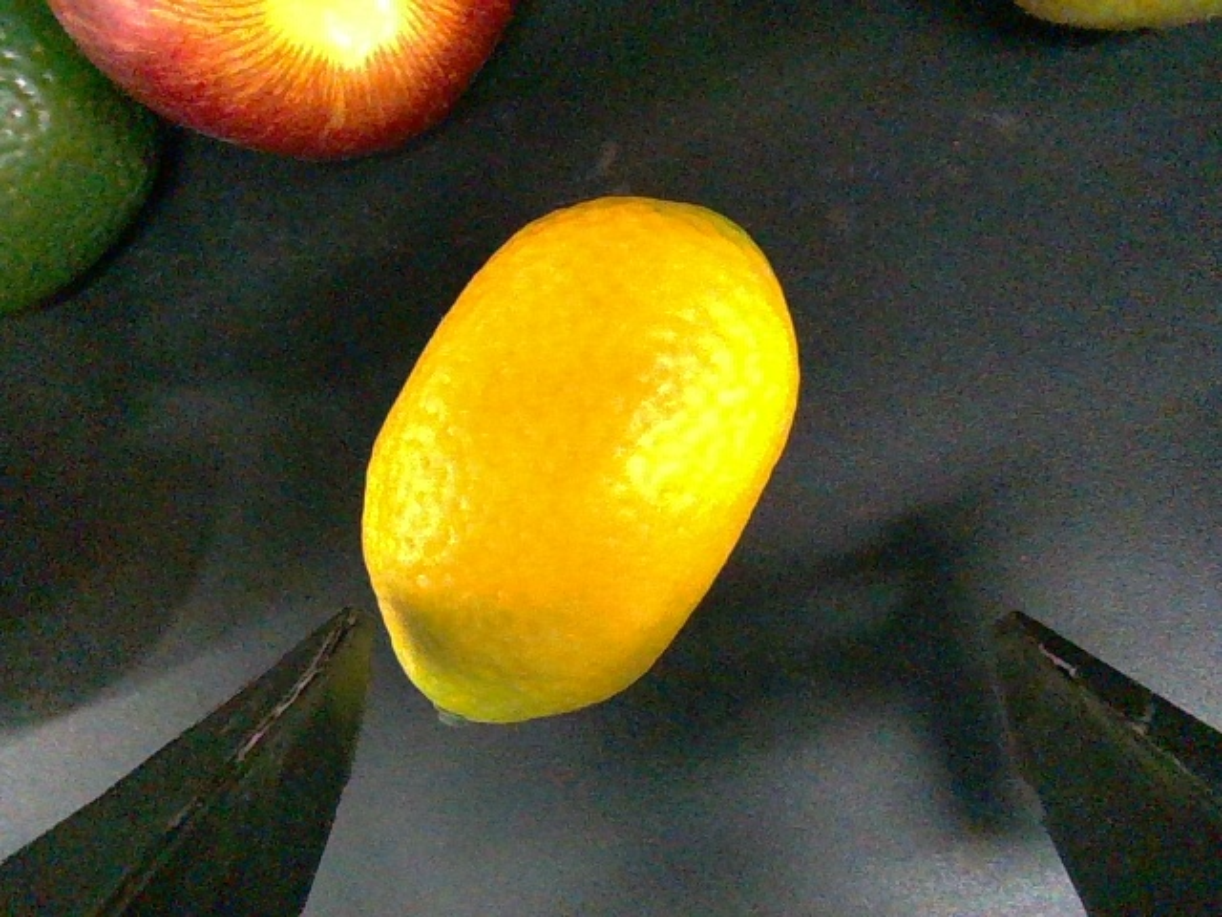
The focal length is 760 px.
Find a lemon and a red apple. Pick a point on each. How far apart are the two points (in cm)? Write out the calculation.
Lemon: at (583, 461), depth ≈ 9.1 cm
Red apple: at (289, 65), depth ≈ 10.7 cm
Difference in the image plane ≈ 7.0 cm
Depth difference = 10.7 - 9.1 = 1.6 cm
Straight-line distance = √(difference in the image plane² + depth difference²) = √(7.0² + 1.6²) = 7.2 cm
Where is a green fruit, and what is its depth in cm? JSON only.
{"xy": [58, 172], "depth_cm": 12.6}
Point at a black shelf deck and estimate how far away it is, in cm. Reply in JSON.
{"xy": [917, 287], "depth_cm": 13.4}
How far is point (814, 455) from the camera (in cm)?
13.5
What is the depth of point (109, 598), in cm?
16.1
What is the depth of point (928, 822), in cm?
12.9
